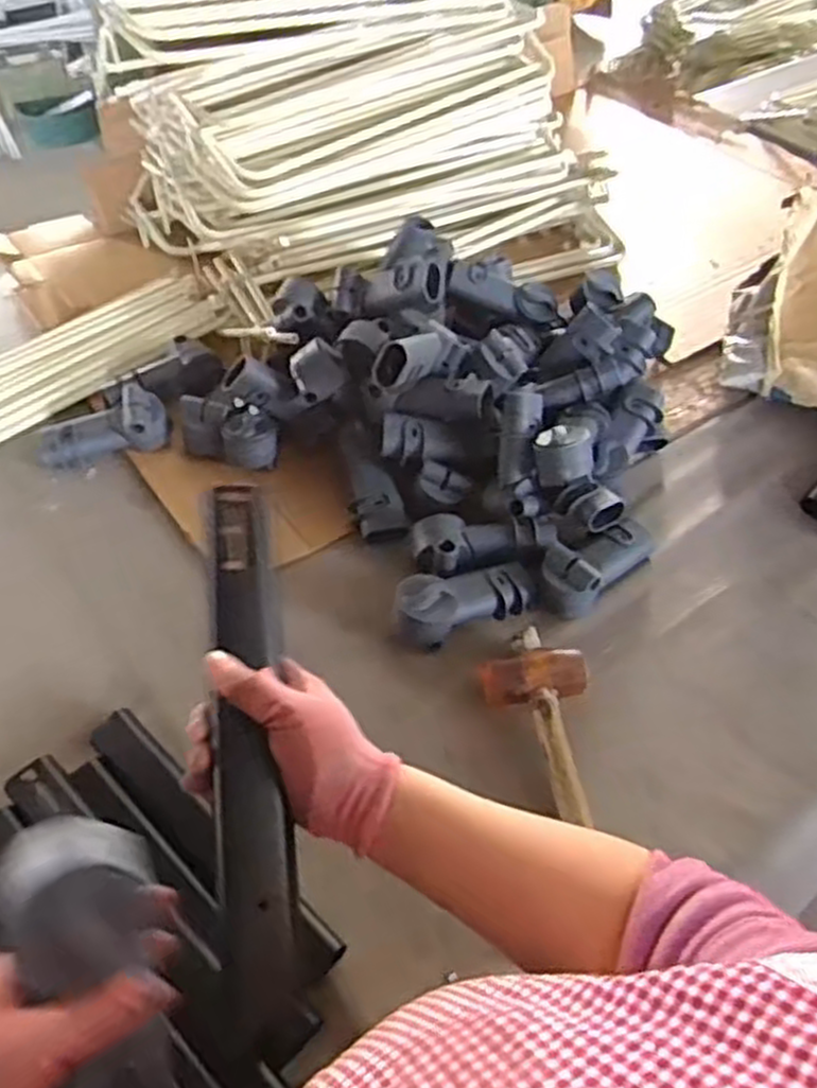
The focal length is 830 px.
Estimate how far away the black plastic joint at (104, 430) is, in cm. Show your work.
Edge pixels: (38, 445), (169, 417)
Actual size ≈ 17.1 cm
Size in the image = √((169 - 38)² + (445 - 417)²) = 134 px
Distance from the camera = focal length × actual size / size in the image = 830 × 17.1 / 134 = 105.9 cm
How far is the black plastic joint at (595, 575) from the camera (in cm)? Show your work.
Edge pixels: (544, 604), (639, 523)
Actual size ≈ 14.2 cm
Size in the image = √((639 - 544)² + (604 - 523)²) = 125 px
Distance from the camera = focal length × actual size / size in the image = 830 × 14.2 / 125 = 94.3 cm
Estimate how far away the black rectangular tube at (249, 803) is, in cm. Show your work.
Edge pixels: (238, 487), (259, 1046)
Actual size ≈ 34.6 cm
Size in the image = √((259 - 238)² + (1046 - 487)²) = 559 px
Distance from the camera = focal length × actual size / size in the image = 830 × 34.6 / 559 = 51.4 cm
